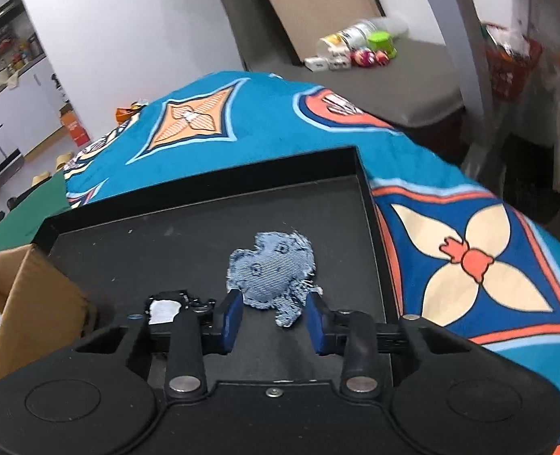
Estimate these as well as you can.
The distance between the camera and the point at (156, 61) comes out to 1.224 m.
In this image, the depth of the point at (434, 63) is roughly 0.487 m.
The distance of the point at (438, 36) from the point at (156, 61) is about 1.246 m.
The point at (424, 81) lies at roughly 0.435 m from the camera.
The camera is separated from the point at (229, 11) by 0.527 m.
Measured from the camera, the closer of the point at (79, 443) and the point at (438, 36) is the point at (79, 443).
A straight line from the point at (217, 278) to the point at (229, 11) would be 0.594 m long.
